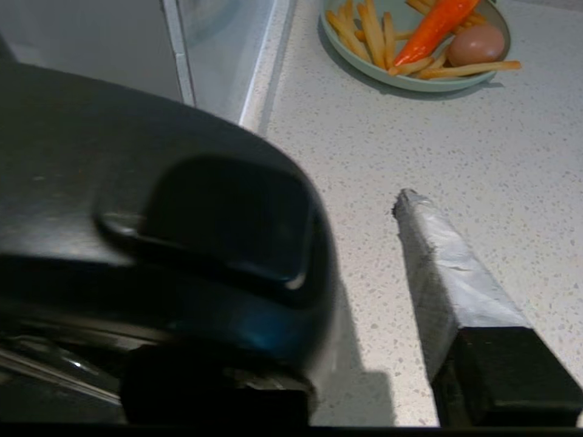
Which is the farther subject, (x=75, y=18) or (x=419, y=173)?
(x=419, y=173)

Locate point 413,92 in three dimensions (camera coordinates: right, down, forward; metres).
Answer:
(0.119, -0.123, 0.387)

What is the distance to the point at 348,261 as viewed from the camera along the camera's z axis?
0.287 m

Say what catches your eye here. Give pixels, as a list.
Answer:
- electric kettle [85,199]

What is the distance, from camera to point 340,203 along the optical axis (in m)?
0.313

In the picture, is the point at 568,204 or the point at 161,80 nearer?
the point at 161,80

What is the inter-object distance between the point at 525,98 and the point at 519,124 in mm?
41

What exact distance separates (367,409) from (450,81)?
295mm

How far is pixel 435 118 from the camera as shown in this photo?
1.216 feet

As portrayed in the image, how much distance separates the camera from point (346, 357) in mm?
252

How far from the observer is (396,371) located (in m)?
0.250

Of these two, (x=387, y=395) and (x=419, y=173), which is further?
(x=419, y=173)

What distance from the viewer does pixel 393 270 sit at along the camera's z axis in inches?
11.27

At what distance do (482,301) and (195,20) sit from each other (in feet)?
0.484

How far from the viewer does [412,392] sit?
24.4 centimetres

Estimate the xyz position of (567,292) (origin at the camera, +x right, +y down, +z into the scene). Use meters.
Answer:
(0.203, 0.054, 0.287)

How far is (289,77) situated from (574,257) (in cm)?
28.8

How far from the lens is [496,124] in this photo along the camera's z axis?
1.225ft
